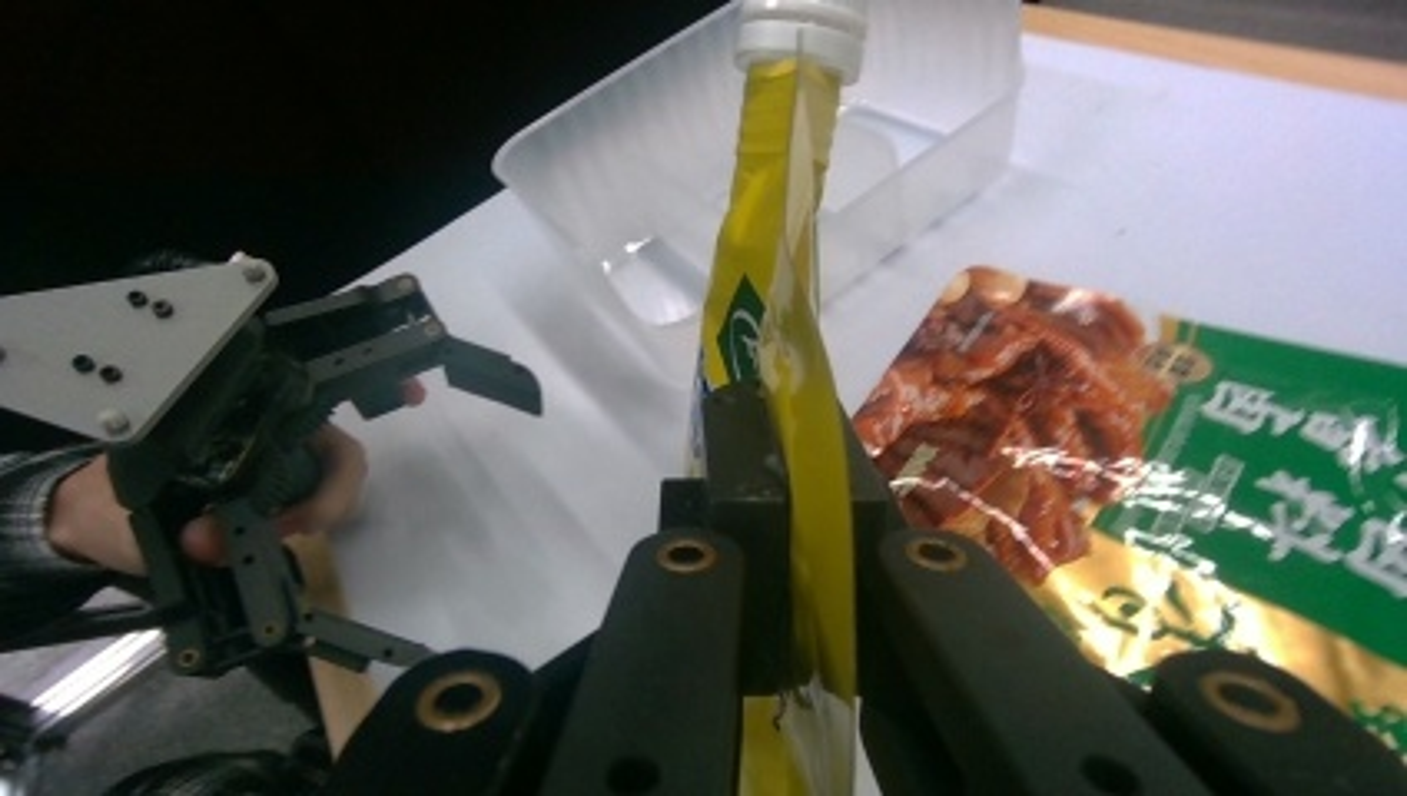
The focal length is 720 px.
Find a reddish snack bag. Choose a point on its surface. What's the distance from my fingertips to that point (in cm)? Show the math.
Where the fingertips would meet: at (759, 439), depth ≈ 11.2 cm
Reddish snack bag: at (1010, 412), depth ≈ 26.8 cm
Forward = object depth - fingertip depth = 26.8 - 11.2 = 15.6 cm
Right of the fingertips ≈ 10.6 cm
Down from the fingertips ≈ -0.1 cm
Distance = √(forward² + right² + down²) = √(15.6² + 10.6² + (-0.1)²) = 18.9 cm
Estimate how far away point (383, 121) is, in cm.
118.3
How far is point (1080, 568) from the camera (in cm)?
22.9
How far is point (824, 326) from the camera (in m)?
0.340
